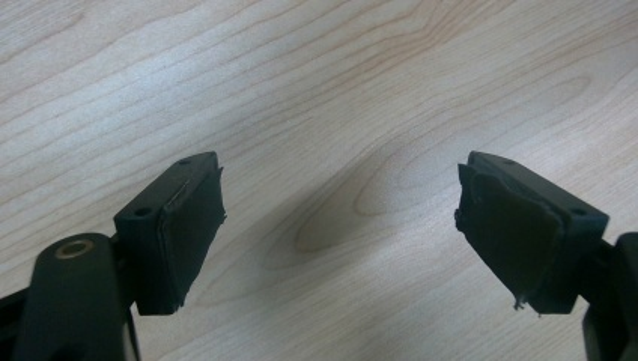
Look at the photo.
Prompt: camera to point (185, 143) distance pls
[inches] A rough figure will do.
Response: approximately 5 in

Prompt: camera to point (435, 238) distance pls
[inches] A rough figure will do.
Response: approximately 6 in

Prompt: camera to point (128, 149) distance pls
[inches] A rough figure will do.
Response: approximately 5 in

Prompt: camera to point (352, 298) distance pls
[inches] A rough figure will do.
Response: approximately 5 in

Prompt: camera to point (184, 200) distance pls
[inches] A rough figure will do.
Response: approximately 3 in

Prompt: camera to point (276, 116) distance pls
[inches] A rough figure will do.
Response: approximately 6 in

